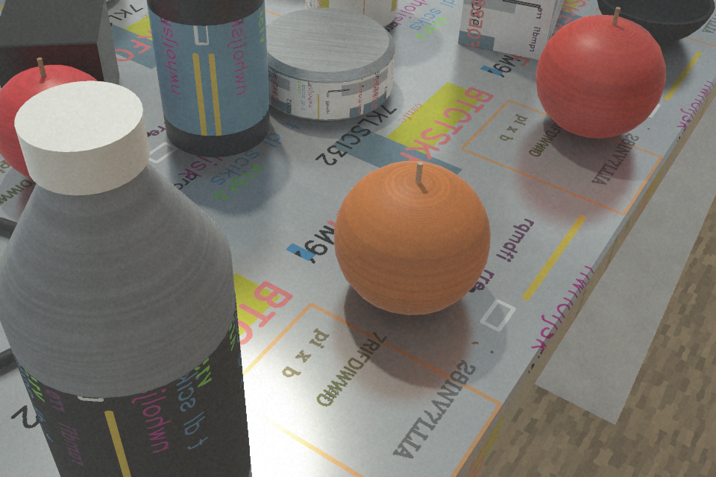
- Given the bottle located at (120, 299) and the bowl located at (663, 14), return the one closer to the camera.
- the bottle
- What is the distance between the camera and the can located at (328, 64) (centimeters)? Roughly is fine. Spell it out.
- forty-eight centimetres
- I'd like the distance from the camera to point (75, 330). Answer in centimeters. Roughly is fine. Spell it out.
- twenty-one centimetres
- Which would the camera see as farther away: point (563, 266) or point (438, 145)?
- point (438, 145)
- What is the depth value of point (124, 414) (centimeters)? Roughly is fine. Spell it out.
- twenty-three centimetres
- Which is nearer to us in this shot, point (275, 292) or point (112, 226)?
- point (112, 226)
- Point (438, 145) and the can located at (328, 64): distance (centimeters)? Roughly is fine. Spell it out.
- eight centimetres
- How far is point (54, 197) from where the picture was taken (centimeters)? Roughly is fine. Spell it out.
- twenty centimetres
